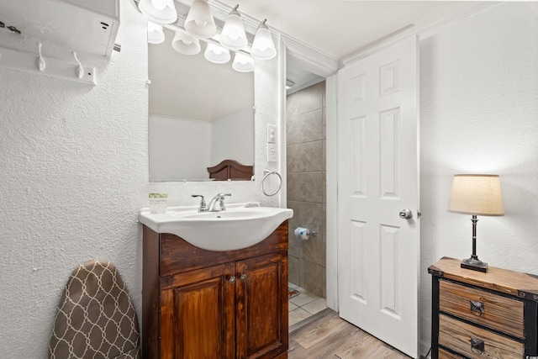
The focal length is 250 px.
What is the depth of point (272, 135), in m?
1.757
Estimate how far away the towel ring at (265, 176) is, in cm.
172.4
